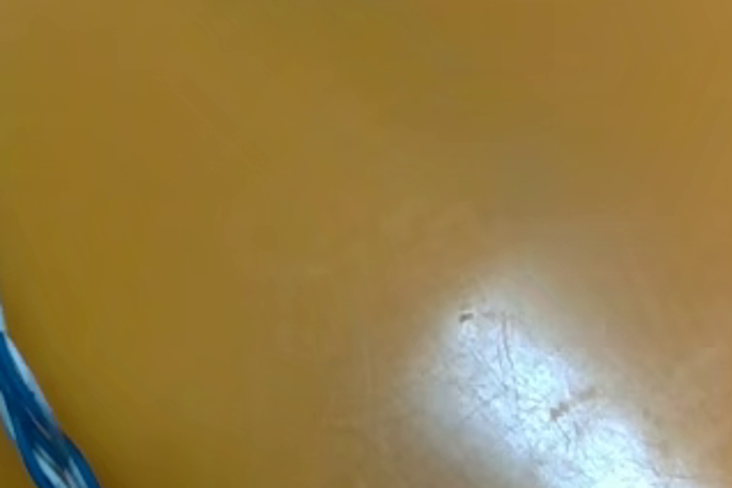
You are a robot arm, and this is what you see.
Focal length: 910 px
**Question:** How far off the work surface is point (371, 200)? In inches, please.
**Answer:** 0.0 inches

